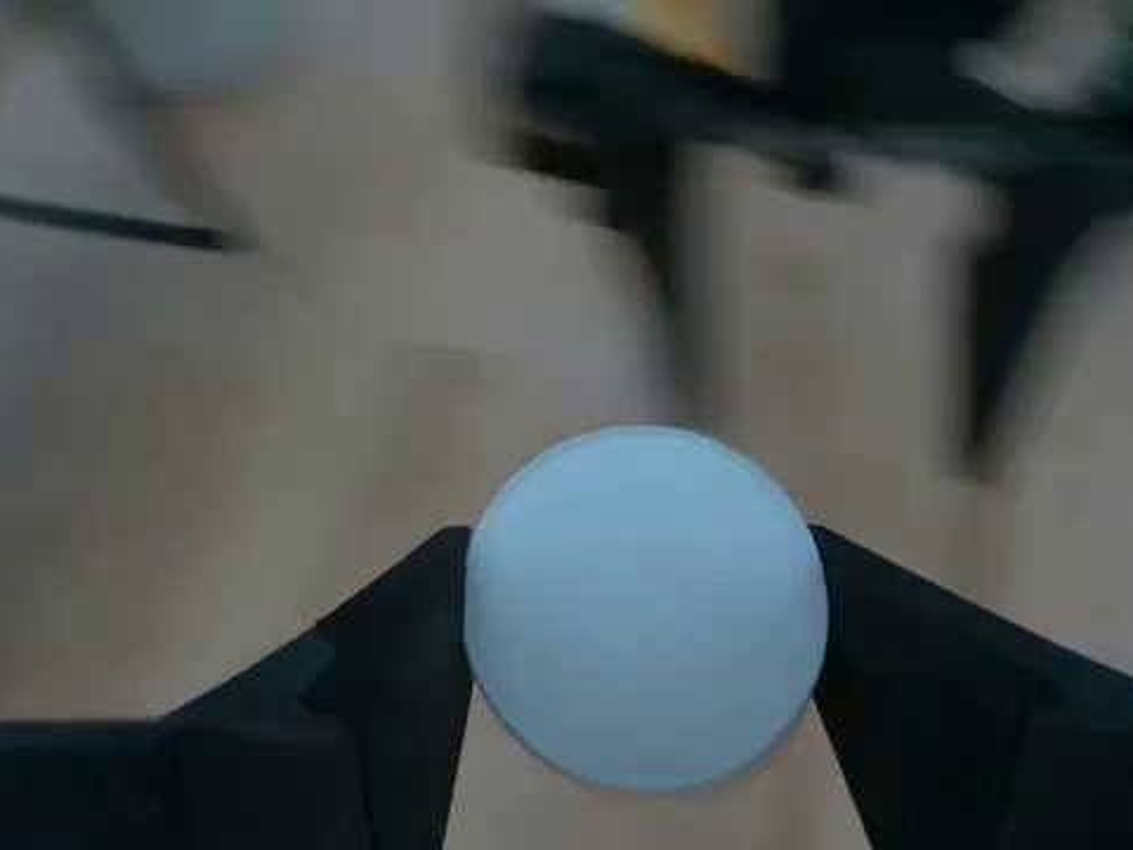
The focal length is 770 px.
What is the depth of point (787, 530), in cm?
9.2
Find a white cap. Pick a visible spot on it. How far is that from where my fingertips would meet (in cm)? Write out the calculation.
Where the fingertips would meet: at (639, 565), depth ≈ 11.0 cm
White cap: at (647, 600), depth ≈ 8.9 cm
Ahead = object depth - fingertip depth = 8.9 - 11.0 = -2.1 cm
Right of the fingertips ≈ -0.1 cm
Down from the fingertips ≈ 0.1 cm
Distance = sqrt(ahead^2 + right^2 + down^2) = sqrt((-2.1)^2 + (-0.1)^2 + 0.1^2) = 2.1 cm
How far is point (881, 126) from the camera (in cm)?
17.9
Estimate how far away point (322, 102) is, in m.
0.396
